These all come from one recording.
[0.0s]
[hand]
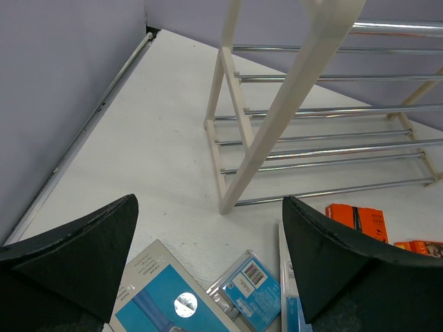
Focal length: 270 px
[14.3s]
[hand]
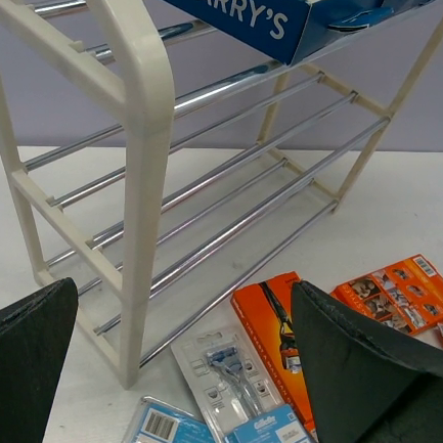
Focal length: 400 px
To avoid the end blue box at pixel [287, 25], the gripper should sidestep left.
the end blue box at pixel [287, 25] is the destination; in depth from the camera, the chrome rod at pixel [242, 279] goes closer
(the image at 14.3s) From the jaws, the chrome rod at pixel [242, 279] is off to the right as seen in the photo.
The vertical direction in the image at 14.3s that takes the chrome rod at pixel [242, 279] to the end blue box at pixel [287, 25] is up.
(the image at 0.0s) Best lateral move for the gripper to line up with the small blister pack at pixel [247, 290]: right.
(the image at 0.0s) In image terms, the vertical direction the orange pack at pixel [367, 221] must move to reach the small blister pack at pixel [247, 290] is down.
